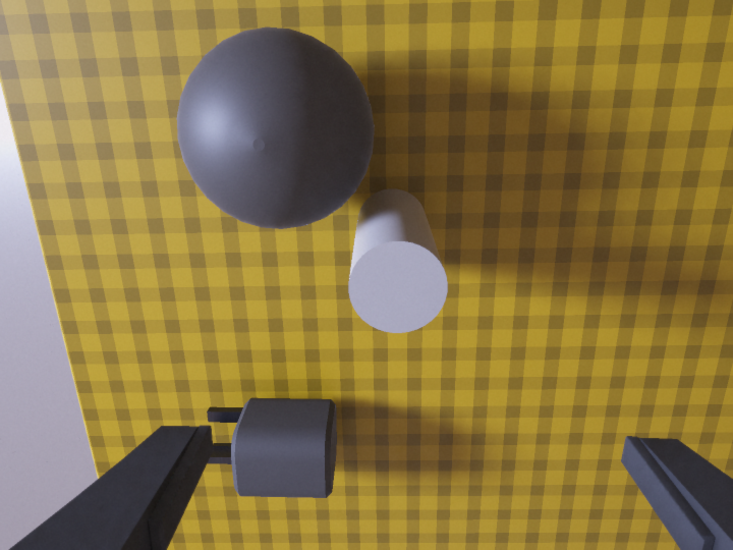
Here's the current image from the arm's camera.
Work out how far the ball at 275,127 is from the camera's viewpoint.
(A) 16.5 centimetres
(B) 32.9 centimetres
(A)

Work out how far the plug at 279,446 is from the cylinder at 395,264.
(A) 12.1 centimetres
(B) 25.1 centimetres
(A)

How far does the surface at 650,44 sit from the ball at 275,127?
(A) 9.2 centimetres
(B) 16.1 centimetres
(B)

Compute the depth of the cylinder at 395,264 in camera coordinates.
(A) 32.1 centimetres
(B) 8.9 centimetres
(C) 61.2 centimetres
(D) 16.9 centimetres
(D)

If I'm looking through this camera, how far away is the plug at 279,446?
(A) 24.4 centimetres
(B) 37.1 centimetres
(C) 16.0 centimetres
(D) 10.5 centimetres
(A)

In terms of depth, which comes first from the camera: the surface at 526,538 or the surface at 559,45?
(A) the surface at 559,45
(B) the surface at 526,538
(A)

